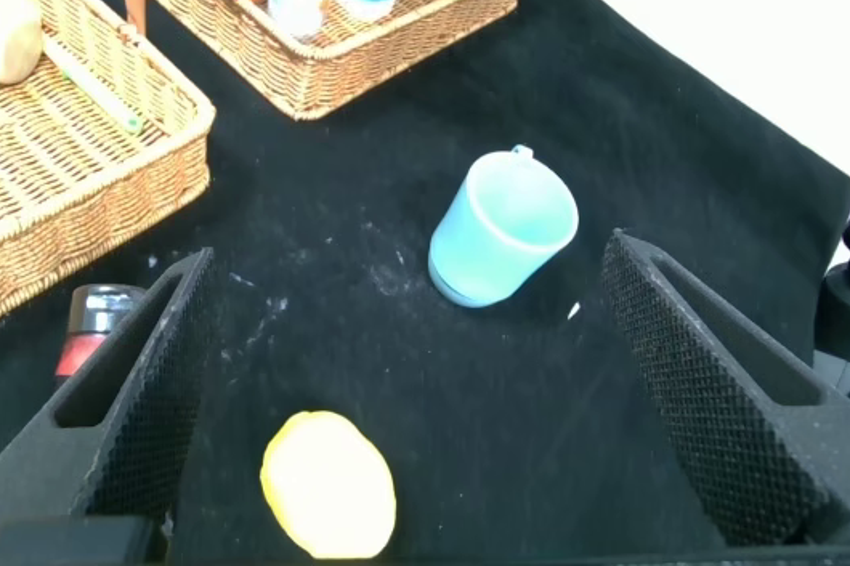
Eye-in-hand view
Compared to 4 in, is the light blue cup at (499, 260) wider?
no

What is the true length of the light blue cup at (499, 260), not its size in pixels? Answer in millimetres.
around 114 mm

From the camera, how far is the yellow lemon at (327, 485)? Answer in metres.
around 0.252 m

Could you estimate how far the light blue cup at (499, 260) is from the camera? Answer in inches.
around 13.3 in

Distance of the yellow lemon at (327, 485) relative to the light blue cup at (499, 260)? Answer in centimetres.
around 17.5 cm

